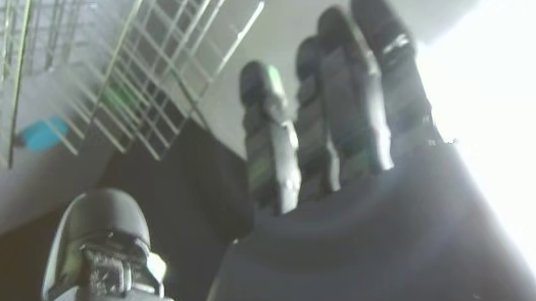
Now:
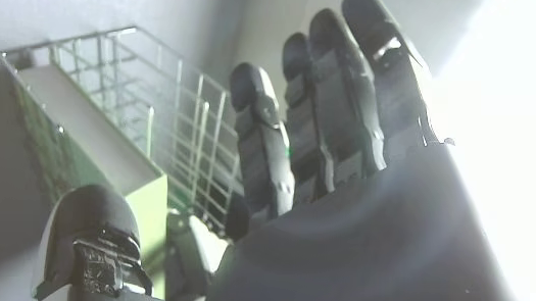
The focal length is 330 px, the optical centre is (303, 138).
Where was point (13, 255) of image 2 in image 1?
out of view
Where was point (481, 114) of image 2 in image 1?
[453, 93]
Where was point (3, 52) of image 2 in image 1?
out of view
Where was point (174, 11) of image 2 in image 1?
out of view
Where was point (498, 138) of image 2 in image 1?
[459, 119]
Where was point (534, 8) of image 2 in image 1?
out of view
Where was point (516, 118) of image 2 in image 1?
[480, 105]
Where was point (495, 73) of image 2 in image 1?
[480, 58]
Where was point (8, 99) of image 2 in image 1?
out of view
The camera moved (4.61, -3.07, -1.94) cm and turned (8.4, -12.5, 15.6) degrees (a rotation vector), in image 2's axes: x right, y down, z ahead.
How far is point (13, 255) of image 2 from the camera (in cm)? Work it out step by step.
Match in image 1: out of view, so can't triangulate
Depth: about 33.2 cm
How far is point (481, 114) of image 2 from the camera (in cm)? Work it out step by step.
Match in image 1: (453, 93)
Lens distortion: small
Without the rotation = (453, 93) rotated by (-8.4, 12.5, -15.6) degrees = (532, 85)
Parallax in x = 532 - 481 = 51 px
Pixels from centre = 532 - 303 = 229 px
Depth = (focal length * move right - pixels from centre * move ahead) / parallax = (330 * 4.61 - 229 * (-1.94)) / 51 = (1521.3 - (-444.26)) / 51 = 1965.56 / 51 = 38.5 cm
